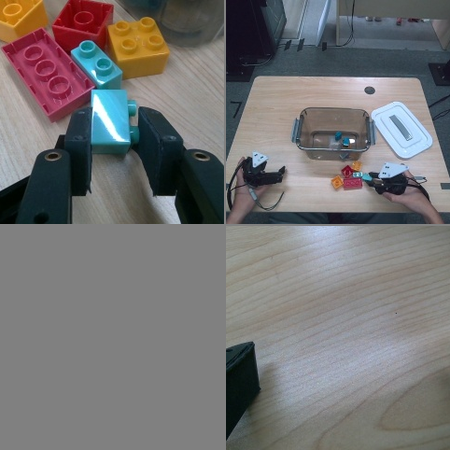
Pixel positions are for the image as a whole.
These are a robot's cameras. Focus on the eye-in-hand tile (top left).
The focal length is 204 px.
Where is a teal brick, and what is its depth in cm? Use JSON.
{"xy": [109, 121], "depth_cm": 8.6}
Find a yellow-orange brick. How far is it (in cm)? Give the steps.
Pixel: (138, 46)
Edges: (134, 21), (143, 75)
Span in pixels = sqrt((143 - 134)^2 + (75 - 21)^2) = 55 px
Physical span ≈ 3.5 cm
Distance = focal length * physical span / span in pixels = 204 * 3.5 / 55 = 13.0 cm
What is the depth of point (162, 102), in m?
0.123
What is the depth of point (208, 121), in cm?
11.6
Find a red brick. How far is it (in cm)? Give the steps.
Pixel: (83, 23)
Edges: (52, 27), (107, 27)
Span in pixels = 107 - 52 = 55 px
Physical span ≈ 3.3 cm
Distance = focal length * physical span / span in pixels = 204 * 3.3 / 55 = 12.2 cm
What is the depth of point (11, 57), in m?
0.131
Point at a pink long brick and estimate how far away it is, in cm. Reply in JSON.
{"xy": [46, 72], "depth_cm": 12.6}
